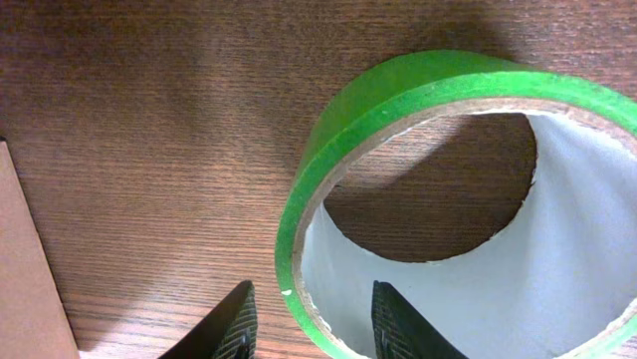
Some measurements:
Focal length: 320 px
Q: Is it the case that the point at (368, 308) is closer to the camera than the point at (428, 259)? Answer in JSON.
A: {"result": true}
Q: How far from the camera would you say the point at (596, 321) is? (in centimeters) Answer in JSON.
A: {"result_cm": 7.9}
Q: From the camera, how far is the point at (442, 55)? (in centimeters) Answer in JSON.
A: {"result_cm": 8.8}
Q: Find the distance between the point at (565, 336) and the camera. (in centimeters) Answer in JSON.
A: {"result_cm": 8.4}
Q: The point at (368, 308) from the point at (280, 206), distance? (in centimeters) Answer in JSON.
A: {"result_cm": 5.0}
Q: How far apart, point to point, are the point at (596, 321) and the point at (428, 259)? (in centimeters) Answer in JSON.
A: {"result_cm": 5.9}
